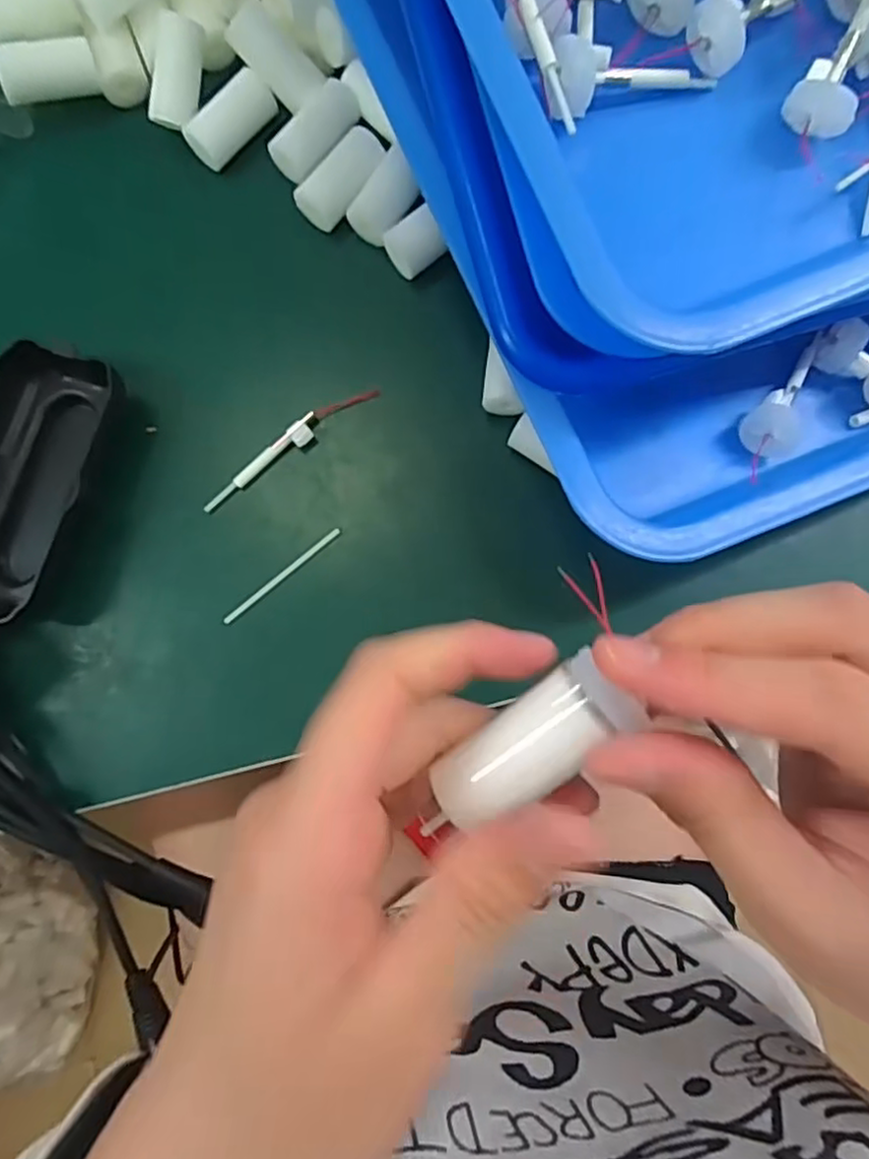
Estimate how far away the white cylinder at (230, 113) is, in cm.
29.3
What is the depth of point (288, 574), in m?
0.274
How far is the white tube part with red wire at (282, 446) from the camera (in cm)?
28.3
